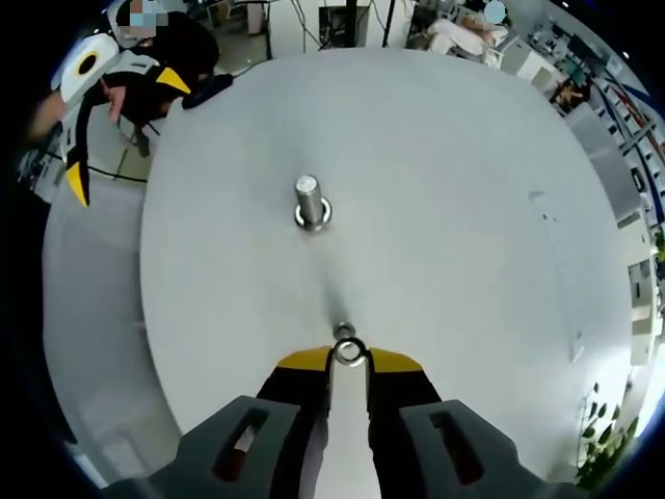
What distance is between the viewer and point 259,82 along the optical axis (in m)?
0.284

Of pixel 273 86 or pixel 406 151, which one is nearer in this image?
pixel 406 151

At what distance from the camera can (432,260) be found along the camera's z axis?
20.7 cm

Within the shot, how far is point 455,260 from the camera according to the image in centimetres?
20.7

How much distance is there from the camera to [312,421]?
2.02 inches

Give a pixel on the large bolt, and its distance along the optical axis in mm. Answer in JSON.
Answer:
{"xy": [310, 198], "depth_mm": 156}

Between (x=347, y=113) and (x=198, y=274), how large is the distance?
27.2 centimetres

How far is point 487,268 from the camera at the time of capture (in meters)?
0.206

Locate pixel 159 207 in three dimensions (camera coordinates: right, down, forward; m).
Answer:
(-0.243, -0.063, 0.219)

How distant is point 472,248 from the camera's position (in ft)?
0.692

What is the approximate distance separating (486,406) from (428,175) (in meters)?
0.283

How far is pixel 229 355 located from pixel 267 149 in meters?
0.235

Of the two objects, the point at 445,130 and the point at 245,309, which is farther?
the point at 445,130

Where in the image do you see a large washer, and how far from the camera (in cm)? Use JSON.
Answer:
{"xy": [312, 219], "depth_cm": 19.1}

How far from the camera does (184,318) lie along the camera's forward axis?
0.608ft

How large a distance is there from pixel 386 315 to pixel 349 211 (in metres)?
0.106

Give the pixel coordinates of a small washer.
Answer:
(350, 351)

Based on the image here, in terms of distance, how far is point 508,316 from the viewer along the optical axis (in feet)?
0.628

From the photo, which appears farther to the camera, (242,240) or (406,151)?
(406,151)

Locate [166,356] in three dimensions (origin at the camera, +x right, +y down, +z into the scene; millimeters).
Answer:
(-197, 116, 173)
